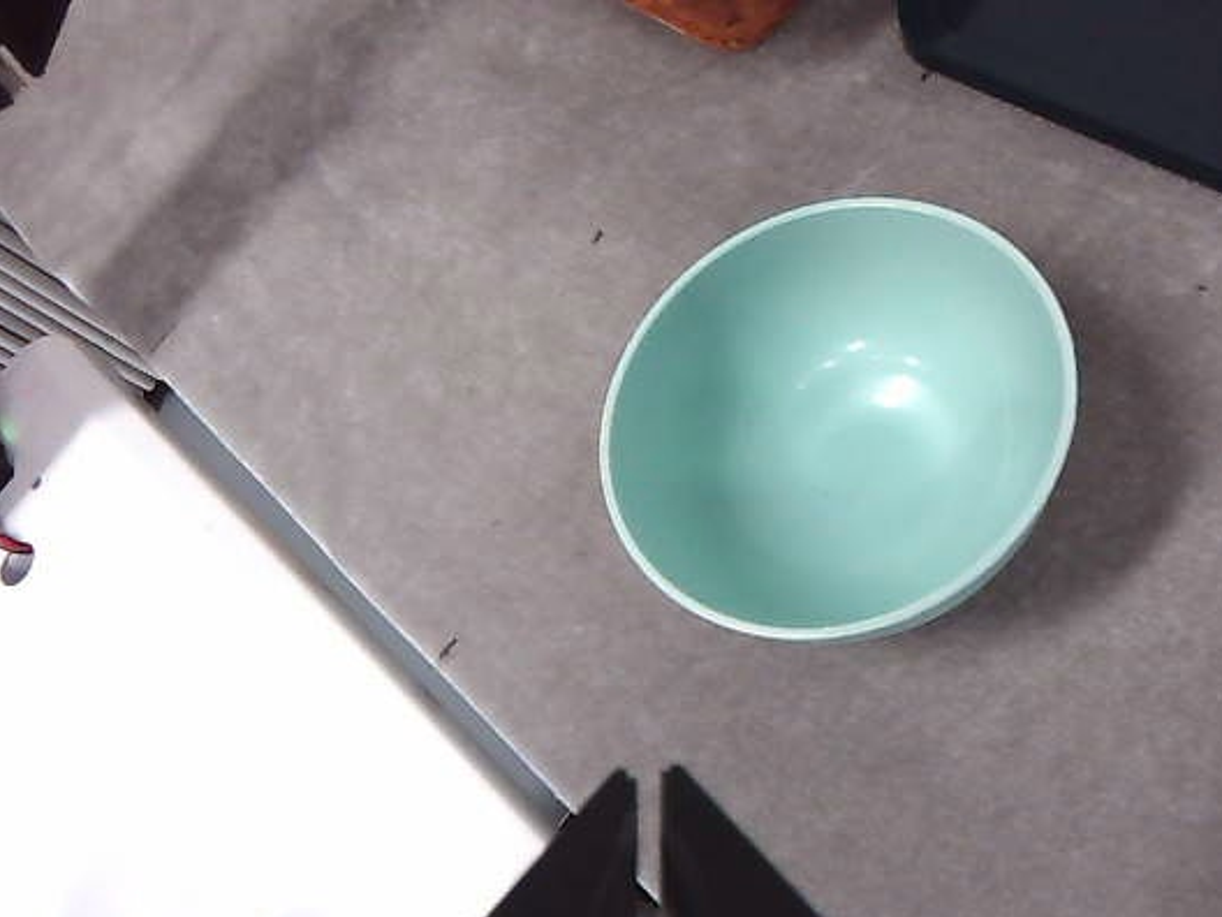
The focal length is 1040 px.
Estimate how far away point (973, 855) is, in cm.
26.5
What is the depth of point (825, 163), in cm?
35.1
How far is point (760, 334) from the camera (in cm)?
30.2
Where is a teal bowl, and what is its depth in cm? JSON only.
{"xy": [838, 417], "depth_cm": 31.2}
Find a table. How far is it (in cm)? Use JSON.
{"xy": [1181, 767], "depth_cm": 25.3}
